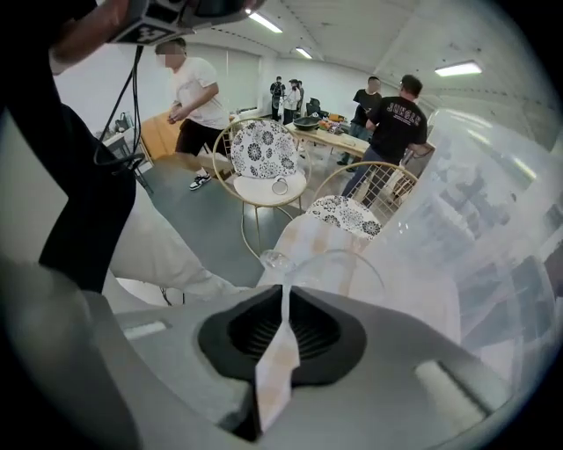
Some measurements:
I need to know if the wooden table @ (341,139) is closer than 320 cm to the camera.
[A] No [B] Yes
B
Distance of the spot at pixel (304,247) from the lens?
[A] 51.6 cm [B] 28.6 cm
B
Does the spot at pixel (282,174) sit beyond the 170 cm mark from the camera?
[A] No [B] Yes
A
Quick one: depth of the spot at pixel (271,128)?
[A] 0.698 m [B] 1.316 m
A
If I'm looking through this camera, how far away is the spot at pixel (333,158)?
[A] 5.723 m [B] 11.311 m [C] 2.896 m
C
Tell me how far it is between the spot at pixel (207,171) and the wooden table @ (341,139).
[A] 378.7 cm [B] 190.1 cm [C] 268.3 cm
B
